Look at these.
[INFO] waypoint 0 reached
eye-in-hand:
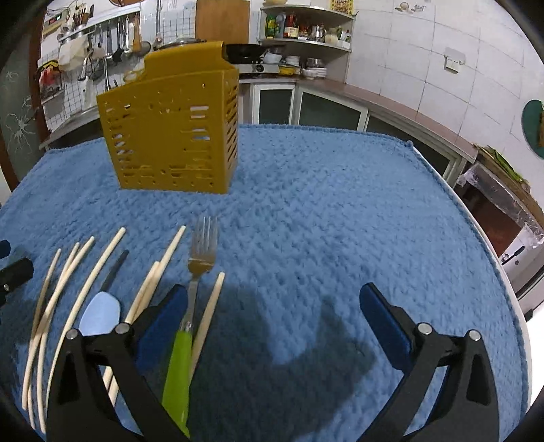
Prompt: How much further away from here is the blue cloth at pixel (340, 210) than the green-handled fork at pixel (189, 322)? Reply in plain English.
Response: The gap is 9.5cm.

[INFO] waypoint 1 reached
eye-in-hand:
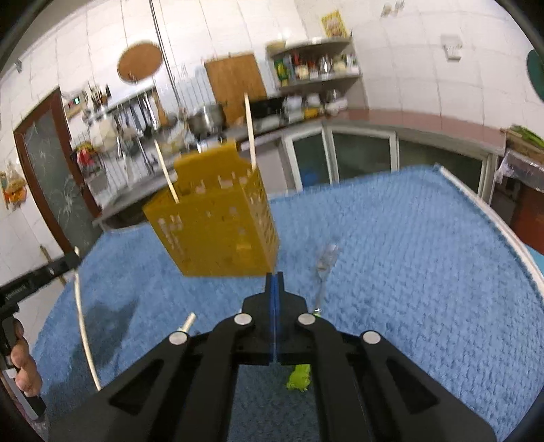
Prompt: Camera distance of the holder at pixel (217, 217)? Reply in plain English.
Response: Roughly 22.8cm from the viewpoint.

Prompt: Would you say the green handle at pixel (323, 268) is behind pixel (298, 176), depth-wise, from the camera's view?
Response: No.

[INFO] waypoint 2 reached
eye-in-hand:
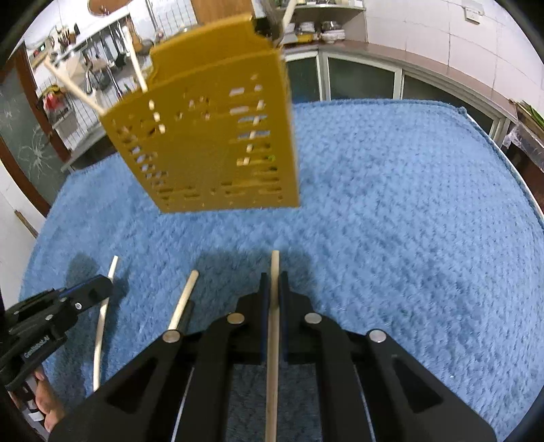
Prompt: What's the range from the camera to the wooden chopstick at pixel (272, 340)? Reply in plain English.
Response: I'd say 10.7cm.

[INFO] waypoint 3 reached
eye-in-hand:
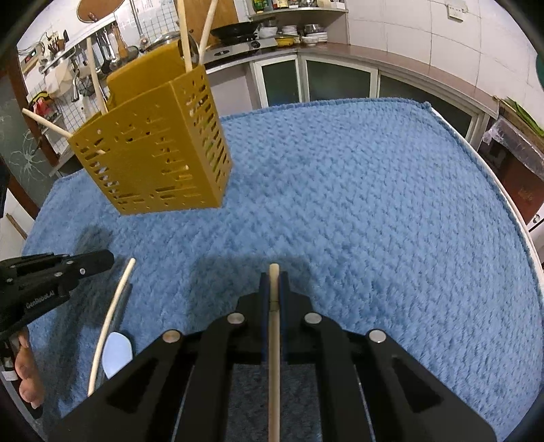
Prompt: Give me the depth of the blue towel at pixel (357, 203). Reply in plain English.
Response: 18.4cm from the camera.

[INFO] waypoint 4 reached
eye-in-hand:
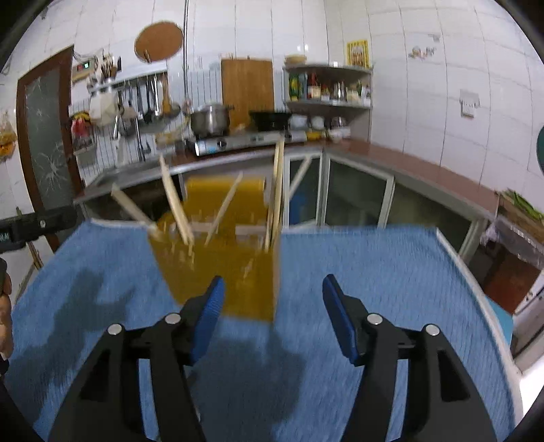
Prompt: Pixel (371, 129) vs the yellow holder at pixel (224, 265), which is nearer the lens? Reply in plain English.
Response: Should be the yellow holder at pixel (224, 265).

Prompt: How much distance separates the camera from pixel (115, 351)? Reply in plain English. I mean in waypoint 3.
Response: Close to 11.2cm.

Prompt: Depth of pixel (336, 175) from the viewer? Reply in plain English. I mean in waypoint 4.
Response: 129.1cm or so.

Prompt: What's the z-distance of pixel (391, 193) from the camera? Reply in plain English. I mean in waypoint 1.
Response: Maybe 34.9cm.

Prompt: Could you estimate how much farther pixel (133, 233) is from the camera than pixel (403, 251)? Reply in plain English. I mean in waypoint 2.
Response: Pixel (133, 233) is farther by 6.1cm.

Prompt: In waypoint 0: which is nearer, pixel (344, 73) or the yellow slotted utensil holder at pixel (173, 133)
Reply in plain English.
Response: The yellow slotted utensil holder at pixel (173, 133) is the nearer one.

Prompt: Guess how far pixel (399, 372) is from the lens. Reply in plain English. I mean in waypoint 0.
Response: I'd estimate 10.2cm.

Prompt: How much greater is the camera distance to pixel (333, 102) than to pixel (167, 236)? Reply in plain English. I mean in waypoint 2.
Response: Depth difference is 10.7cm.

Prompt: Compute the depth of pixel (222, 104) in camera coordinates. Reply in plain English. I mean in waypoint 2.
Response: It's about 11.3cm away.

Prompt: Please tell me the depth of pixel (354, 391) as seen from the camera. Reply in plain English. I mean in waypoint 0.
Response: About 9.6cm from the camera.

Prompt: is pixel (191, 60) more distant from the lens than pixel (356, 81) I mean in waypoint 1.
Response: No.

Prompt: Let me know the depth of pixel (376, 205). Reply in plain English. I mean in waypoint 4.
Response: Roughly 105.9cm from the viewpoint.

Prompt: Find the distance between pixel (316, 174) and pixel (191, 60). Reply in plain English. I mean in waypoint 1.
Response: Straight line: 131.9cm.

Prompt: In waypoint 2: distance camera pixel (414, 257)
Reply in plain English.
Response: About 13.6cm.

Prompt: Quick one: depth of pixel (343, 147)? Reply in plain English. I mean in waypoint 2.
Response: The depth is 22.5cm.

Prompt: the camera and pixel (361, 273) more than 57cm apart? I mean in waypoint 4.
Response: No.

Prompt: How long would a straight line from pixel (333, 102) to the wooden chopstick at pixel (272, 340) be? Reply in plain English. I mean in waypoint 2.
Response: Roughly 34.3cm.

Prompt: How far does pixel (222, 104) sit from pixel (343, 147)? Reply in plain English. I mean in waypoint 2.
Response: Somewhere around 16.0cm.

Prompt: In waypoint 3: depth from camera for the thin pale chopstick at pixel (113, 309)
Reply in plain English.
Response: Roughly 14.6cm.

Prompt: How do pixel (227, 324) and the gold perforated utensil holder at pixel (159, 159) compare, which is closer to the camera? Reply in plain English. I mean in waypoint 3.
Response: Closer: pixel (227, 324)

